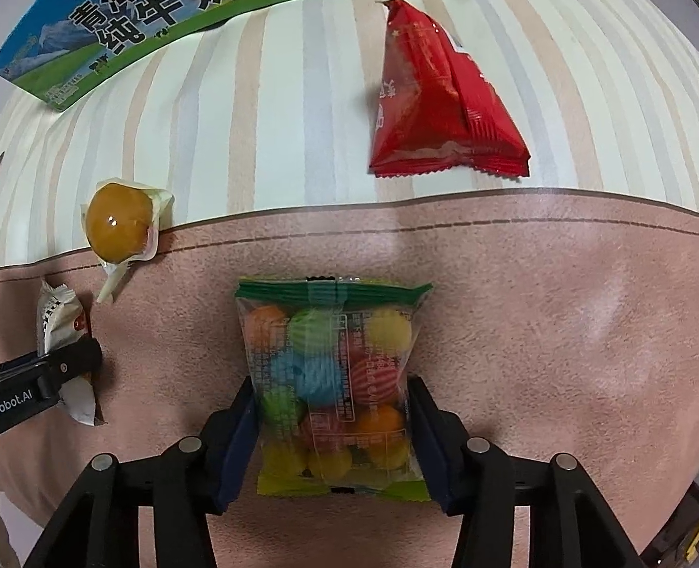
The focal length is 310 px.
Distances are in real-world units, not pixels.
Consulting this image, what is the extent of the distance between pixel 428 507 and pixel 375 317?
10.0 centimetres

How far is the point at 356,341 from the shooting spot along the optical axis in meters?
0.096

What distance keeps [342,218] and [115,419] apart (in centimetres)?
18.2

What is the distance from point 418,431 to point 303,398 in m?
0.040

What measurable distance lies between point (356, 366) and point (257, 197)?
3.22 inches

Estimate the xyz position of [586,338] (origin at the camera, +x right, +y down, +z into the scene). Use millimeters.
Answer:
(105, 21, 106)

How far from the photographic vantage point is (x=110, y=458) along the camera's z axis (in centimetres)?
5.6

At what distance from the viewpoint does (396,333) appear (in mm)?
98

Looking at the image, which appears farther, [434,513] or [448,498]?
[434,513]

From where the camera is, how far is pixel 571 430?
0.105 meters

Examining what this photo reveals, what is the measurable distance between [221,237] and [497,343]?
0.123 metres

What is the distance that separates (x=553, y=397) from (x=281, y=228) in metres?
0.137

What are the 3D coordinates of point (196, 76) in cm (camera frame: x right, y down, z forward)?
(-7.6, -11.0, 12.0)

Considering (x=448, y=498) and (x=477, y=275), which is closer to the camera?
(x=448, y=498)

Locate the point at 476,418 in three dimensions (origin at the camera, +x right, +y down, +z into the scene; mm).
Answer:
(52, 53, 109)

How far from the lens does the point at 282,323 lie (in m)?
0.098

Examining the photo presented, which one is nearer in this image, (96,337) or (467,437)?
(467,437)

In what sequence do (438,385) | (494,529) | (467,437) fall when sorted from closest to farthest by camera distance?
(494,529), (467,437), (438,385)

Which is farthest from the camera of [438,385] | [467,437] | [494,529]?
[438,385]

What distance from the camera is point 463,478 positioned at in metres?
0.064

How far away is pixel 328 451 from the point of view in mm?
95

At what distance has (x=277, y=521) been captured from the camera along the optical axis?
12.3 centimetres

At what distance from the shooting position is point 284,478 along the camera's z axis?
3.83 inches
